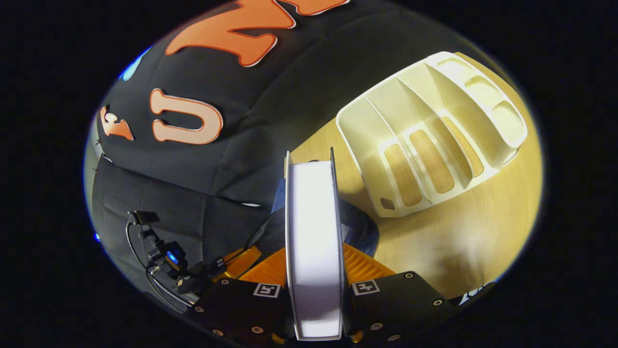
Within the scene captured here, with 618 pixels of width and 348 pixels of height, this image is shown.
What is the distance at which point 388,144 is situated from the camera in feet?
1.234

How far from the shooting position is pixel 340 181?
0.508 metres

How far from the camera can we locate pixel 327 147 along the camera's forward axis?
0.599 meters

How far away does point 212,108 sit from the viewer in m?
0.355

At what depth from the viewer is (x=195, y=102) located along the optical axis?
30.9cm

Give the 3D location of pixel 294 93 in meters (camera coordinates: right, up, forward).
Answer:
(-0.048, 0.289, 0.399)

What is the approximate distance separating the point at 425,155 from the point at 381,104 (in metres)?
0.176

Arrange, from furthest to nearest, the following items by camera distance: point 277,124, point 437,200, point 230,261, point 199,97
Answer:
1. point 277,124
2. point 199,97
3. point 437,200
4. point 230,261

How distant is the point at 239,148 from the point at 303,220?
61.1cm

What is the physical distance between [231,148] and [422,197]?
27.56 inches

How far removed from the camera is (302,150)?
723 mm

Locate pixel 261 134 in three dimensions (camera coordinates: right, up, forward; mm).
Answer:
(-195, 196, 575)

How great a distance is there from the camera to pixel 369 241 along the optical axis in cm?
33.6

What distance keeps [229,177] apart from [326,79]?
69.5 cm

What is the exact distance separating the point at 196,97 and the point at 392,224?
2.186ft

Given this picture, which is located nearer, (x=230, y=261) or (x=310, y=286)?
(x=310, y=286)

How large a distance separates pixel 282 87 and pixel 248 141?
0.307 m

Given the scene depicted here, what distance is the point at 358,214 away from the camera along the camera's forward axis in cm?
38.4

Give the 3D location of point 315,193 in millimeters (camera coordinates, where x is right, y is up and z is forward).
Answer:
(4, -14, 117)

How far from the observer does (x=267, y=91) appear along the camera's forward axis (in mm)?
367

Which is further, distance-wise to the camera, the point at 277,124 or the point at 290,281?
the point at 277,124

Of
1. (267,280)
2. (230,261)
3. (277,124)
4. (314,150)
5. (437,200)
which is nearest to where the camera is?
(267,280)

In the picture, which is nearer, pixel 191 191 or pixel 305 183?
pixel 305 183
